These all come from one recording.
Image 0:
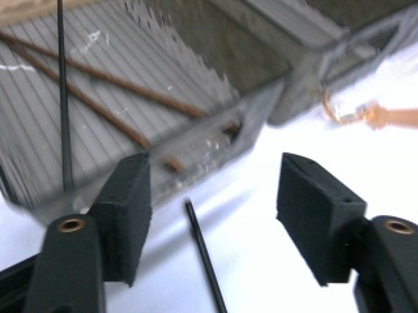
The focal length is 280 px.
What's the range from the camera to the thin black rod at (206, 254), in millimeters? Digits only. 177
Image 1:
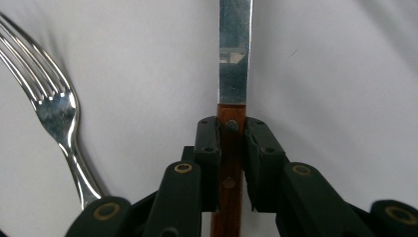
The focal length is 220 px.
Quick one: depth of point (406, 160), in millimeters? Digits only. 123
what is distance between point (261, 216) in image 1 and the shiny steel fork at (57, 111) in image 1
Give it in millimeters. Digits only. 123
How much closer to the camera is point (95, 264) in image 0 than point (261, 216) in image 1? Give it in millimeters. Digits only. 58
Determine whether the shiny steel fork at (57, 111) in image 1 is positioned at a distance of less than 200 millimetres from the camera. yes
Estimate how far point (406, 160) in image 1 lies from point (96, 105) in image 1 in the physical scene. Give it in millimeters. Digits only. 178
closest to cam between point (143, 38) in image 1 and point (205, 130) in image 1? point (205, 130) in image 1
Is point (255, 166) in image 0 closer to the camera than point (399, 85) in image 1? no
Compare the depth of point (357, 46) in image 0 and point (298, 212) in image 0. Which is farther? point (357, 46) in image 0
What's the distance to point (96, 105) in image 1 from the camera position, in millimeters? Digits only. 120
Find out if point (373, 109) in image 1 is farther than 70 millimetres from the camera yes
